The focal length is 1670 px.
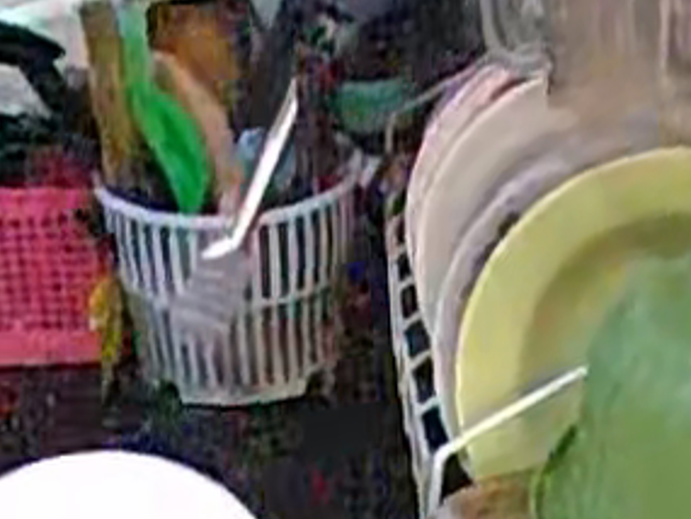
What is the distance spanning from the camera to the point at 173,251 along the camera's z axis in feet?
3.625

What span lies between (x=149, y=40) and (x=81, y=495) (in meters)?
0.505

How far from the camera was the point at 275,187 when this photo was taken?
1080 millimetres

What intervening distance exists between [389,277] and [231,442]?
22.5 centimetres

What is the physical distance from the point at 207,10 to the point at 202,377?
9.58 inches

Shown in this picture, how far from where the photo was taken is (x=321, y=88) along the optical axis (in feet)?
3.443

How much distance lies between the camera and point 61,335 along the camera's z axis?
1.206 m

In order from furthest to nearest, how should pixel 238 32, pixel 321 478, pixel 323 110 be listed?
pixel 321 478 > pixel 238 32 > pixel 323 110

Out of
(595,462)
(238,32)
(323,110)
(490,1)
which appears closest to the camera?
(595,462)

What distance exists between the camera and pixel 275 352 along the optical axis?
1151 mm

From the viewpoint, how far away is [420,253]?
1036 millimetres

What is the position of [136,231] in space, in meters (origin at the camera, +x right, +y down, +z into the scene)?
(-0.133, -0.018, 1.109)

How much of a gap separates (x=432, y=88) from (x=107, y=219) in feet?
0.761

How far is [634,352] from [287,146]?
412 mm

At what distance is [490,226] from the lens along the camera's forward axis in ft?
2.877

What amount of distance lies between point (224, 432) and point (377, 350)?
0.158 metres

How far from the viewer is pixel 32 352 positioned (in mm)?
1223

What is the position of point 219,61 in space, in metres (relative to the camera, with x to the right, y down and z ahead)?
(-0.085, -0.135, 1.170)

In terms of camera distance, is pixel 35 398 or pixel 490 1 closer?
pixel 490 1

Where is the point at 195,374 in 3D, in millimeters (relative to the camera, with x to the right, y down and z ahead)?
(-96, 75, 1110)

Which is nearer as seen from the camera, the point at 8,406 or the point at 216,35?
the point at 216,35

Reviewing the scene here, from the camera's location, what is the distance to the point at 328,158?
106.9cm
